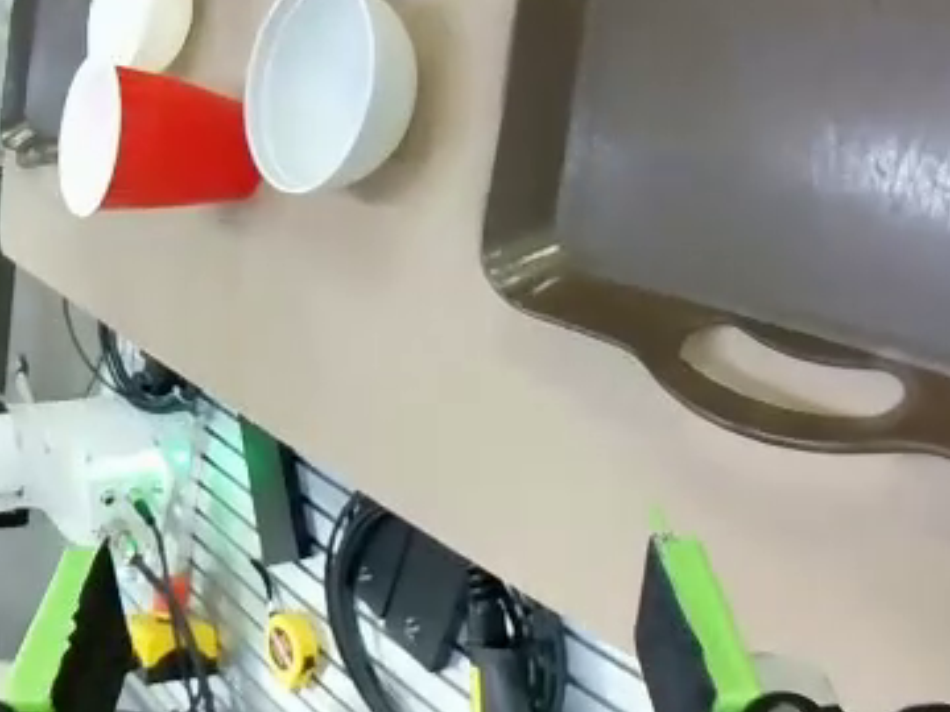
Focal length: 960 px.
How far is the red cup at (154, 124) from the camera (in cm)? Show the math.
True span ≈ 7.9 cm
Edges: (149, 74), (163, 207)
Span in pixels = √((163 − 149)² + (207 − 74)²) = 134 px
Distance = focal length × true span ÷ span in pixels = 960 × 7.9 ÷ 134 = 56.6 cm
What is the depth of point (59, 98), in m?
0.870
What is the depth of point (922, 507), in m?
0.263
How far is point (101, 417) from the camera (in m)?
0.966
